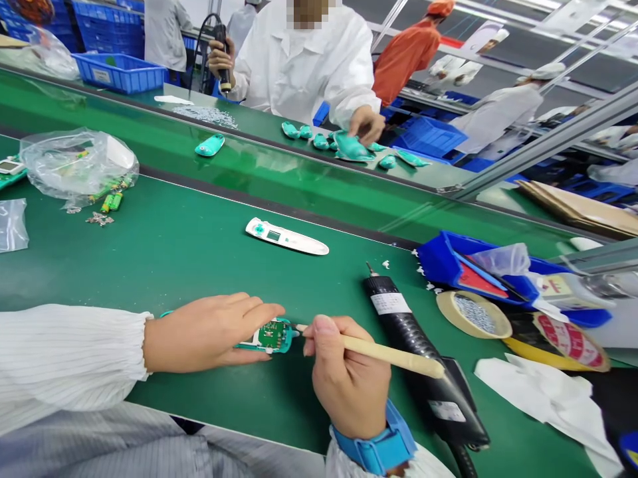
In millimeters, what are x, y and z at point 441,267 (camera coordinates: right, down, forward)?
(169, 57, 427)

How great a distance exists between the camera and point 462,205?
83.2 cm

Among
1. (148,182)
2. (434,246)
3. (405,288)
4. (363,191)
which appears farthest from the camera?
(363,191)

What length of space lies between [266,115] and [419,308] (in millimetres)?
994

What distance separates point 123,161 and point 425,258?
0.530 m

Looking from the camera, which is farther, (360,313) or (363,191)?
(363,191)

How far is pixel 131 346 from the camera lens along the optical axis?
0.380 feet

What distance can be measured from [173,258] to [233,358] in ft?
0.517

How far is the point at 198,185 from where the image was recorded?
13.02 inches

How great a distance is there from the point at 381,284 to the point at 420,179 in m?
0.751

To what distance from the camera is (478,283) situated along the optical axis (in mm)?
414

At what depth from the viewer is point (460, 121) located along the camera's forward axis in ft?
10.800

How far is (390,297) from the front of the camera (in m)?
0.325

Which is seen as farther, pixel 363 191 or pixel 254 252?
pixel 363 191

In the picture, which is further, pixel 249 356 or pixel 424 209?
pixel 424 209

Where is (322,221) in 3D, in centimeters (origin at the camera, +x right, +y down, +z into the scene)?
(0.3, -4.3, 41.8)

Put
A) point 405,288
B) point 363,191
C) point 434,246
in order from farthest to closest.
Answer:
1. point 363,191
2. point 434,246
3. point 405,288

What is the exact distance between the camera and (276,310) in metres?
0.196

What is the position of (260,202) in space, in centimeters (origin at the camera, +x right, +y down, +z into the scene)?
(-9.9, -8.9, 36.8)

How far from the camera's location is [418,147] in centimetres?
303.2

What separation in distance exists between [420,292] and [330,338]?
26.6 cm

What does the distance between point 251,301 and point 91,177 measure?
279 millimetres

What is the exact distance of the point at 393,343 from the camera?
0.998 ft
